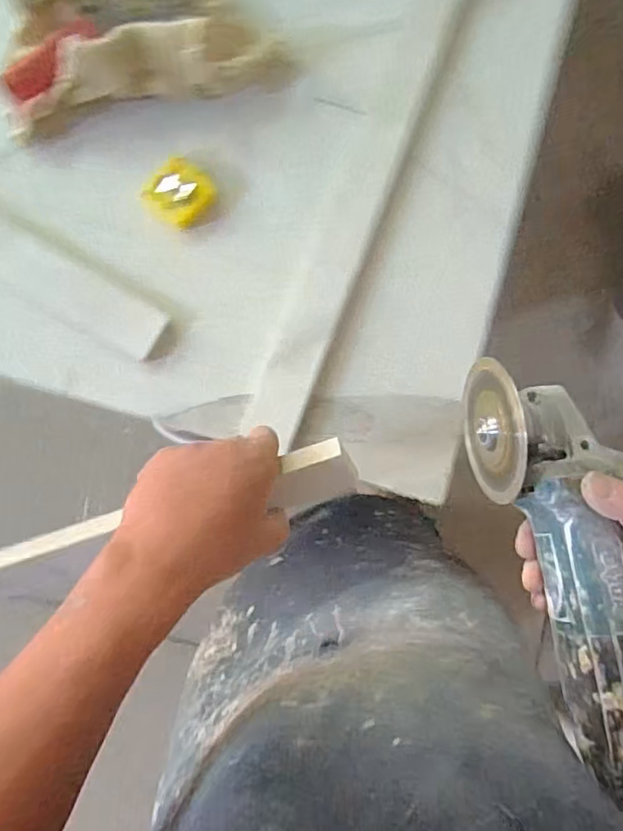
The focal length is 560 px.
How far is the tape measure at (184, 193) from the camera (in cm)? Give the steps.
Endpoints: (157, 169), (210, 213)
Actual size ≈ 6.7 cm
Apparent size = √((210 - 157)² + (213 - 169)²) = 69 px
Depth = focal length · actual size / apparent size = 560 · 6.7 / 69 = 54.4 cm
